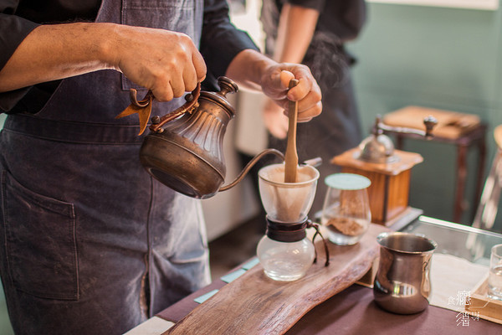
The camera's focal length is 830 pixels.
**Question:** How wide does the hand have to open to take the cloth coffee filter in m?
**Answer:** 0.08 m

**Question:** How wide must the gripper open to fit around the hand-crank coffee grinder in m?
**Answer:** Looks like 0.15 m.

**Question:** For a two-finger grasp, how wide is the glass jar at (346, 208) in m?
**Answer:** Looks like 0.08 m.

